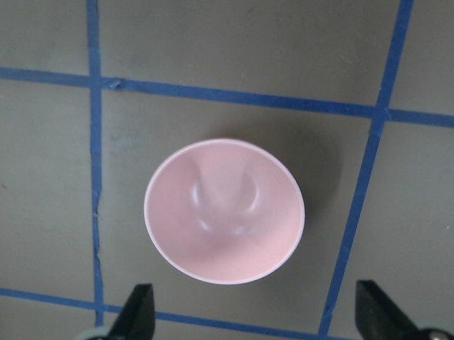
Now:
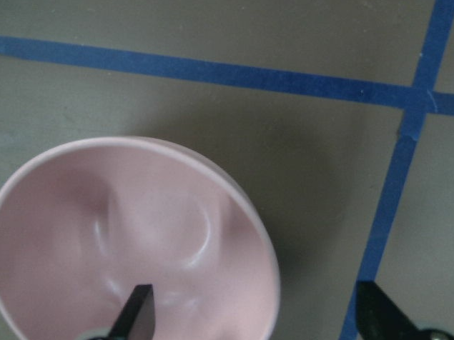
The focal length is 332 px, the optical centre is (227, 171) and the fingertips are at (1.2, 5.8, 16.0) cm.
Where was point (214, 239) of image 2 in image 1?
[260, 198]
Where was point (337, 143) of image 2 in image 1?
[333, 139]
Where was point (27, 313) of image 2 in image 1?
[163, 240]
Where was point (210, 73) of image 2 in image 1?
[259, 101]
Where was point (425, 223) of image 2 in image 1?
[387, 185]
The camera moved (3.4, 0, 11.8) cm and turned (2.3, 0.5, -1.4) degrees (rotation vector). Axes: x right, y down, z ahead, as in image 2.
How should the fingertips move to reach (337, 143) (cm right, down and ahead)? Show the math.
Same point in image 1: (333, 139)
Lens distortion: small
With the camera's turn undone = (333, 139) rotated by (-2.3, -0.5, 1.4) degrees = (330, 155)
Shift in y = 155 − 143 = 12 px
Pixels from centre = 155 − 171 = -16 px
Depth = (focal length × move down − pixels from centre × move ahead) ÷ shift = (332 × 0 − (-16) × 11.8) ÷ 12 = (0 − (-188.8)) ÷ 12 = 188.8 ÷ 12 = 15.7 cm
Right of the camera = (x − centre x) × depth ÷ focal length = (337 − 227) × 15.7 ÷ 332 = 5.2 cm
Down from the camera = (y − centre y) × depth ÷ focal length = (143 − 171) × 15.7 ÷ 332 = -1.3 cm
Offset = (right, down, depth) − fingertips = (5.2, -1.3, 15.7) − (1.2, 5.8, 16.0) = (4.0, -7.1, -0.3) cm
If I closed now, would that point be between the fingertips? no
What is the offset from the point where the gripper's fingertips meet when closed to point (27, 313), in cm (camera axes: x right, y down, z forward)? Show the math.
Same point in image 1: (163, 240)
Lens distortion: small
With the camera's turn undone = (163, 240) rotated by (-2.3, -0.5, 1.4) degrees = (158, 253)
Shift in x = 158 − 27 = 131 px
Pixels from centre = 158 − 227 = -69 px
Depth = (focal length × move right − pixels from centre × move ahead) ÷ shift = (332 × 3.4 − (-69) × 11.8) ÷ 131 = (1128.8 − (-814.2)) ÷ 131 = 1943 ÷ 131 = 14.8 cm
Right of the camera = (x − centre x) × depth ÷ focal length = (27 − 227) × 14.8 ÷ 332 = -8.9 cm
Down from the camera = (y − centre y) × depth ÷ focal length = (313 − 171) × 14.8 ÷ 332 = 6.3 cm
Offset = (right, down, depth) − fingertips = (-8.9, 6.3, 14.8) − (1.2, 5.8, 16.0) = (-10.1, 0.5, -1.2) cm
If I closed now, would that point be between the fingertips? no
